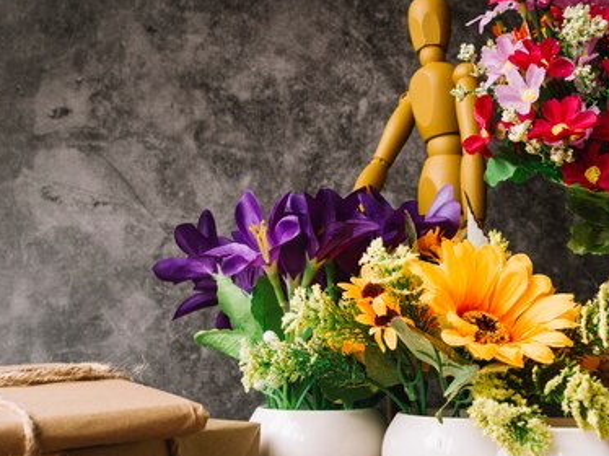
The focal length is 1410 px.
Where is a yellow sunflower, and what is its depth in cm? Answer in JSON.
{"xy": [495, 303], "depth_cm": 85.8}
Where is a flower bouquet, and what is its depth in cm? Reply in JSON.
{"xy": [305, 328], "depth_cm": 90.7}
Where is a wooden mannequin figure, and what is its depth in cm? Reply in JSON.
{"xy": [433, 116], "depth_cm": 108.9}
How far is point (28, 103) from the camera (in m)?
1.301
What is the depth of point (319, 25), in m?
1.304
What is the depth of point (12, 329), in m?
1.281
